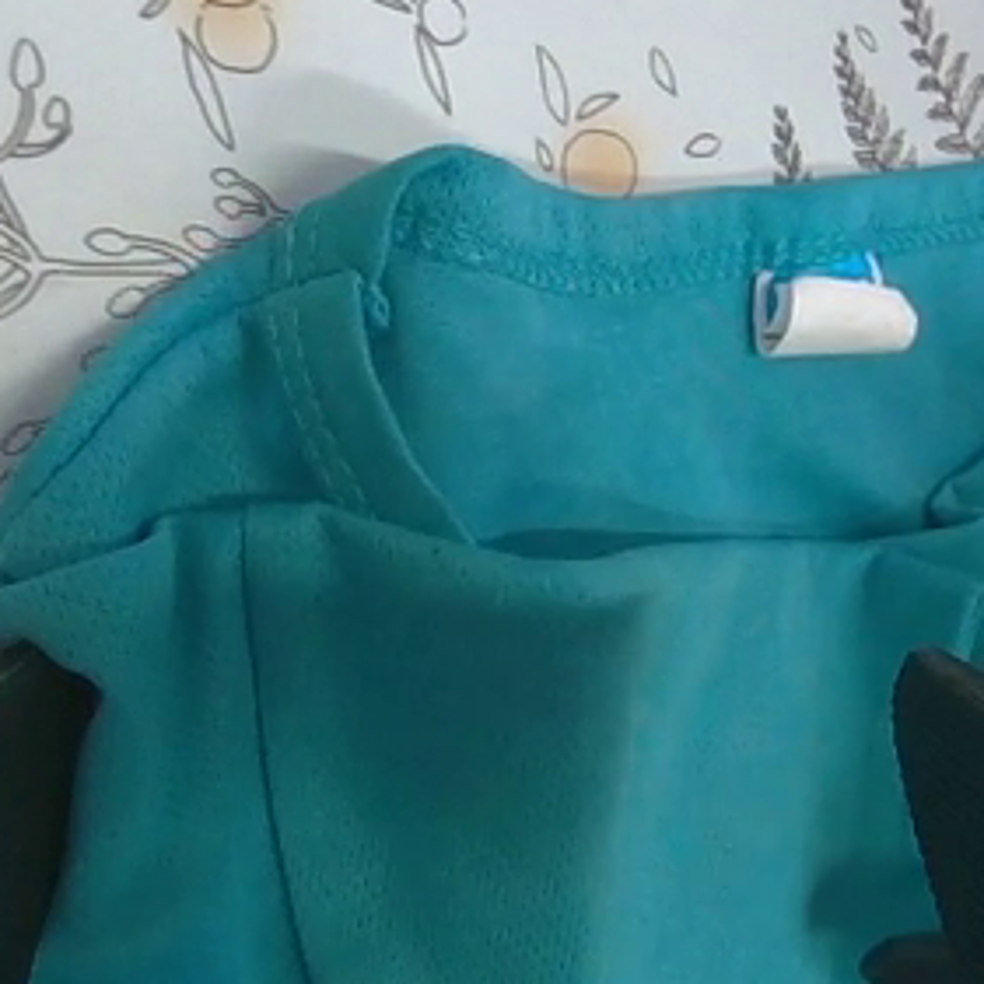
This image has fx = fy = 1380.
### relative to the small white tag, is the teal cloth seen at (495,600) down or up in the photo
down

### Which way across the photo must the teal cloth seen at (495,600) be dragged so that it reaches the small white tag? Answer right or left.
right

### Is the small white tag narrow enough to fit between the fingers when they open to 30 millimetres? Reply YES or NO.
YES

